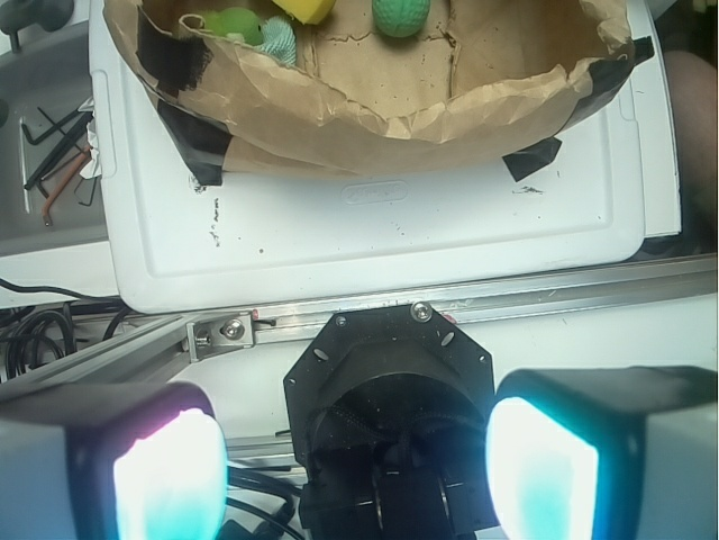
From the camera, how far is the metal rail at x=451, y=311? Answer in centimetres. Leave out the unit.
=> 27.6
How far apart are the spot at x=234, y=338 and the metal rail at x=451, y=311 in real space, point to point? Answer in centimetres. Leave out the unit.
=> 16.5
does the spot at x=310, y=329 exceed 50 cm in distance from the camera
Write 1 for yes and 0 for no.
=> 0
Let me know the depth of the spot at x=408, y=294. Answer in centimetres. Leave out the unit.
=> 27.6
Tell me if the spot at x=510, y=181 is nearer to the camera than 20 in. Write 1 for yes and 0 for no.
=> 1
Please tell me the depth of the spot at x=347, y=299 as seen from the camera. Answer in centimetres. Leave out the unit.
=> 28.0
